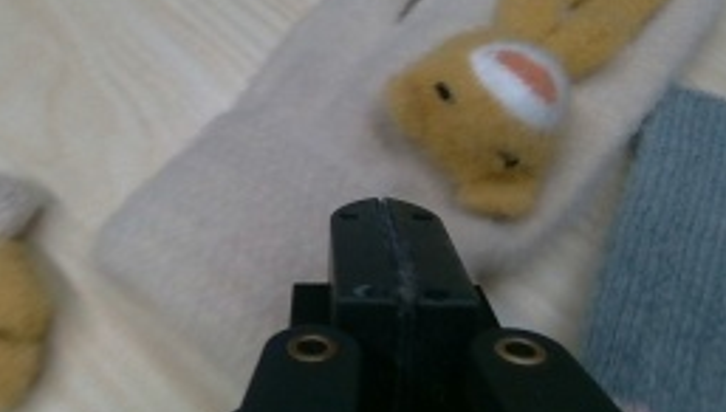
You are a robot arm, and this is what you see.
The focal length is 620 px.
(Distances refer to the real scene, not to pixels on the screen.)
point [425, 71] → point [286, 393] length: 9.8 cm
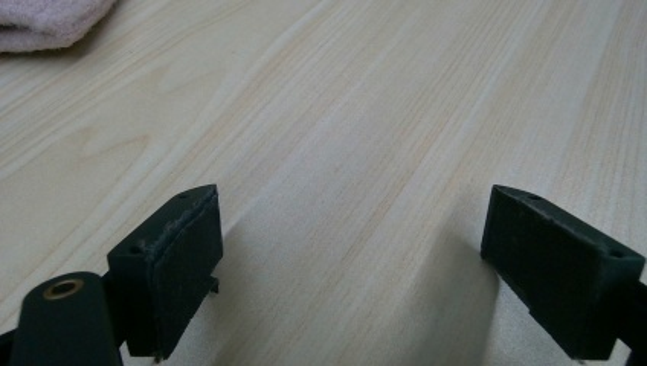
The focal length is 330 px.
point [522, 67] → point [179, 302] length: 15.4 cm
